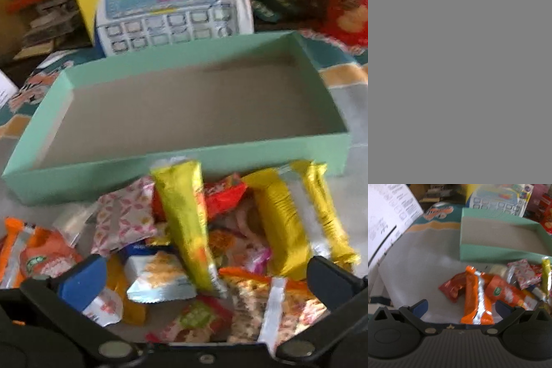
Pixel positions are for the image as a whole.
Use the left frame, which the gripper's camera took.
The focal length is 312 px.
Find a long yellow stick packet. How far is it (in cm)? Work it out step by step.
Location: (185, 221)
Edge pixels: (174, 164), (200, 292)
Span in pixels = √((200 - 174)² + (292 - 164)²) = 131 px
Real span ≈ 10.4 cm
Distance = focal length × real span / span in pixels = 312 × 10.4 / 131 = 24.8 cm
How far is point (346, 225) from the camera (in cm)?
26.9
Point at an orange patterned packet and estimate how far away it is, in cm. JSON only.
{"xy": [273, 305], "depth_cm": 19.0}
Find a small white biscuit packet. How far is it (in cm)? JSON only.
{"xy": [158, 277], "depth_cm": 22.4}
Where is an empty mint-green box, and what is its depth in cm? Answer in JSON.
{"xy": [179, 109], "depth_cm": 41.2}
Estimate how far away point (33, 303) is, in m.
0.070
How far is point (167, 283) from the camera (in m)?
0.224
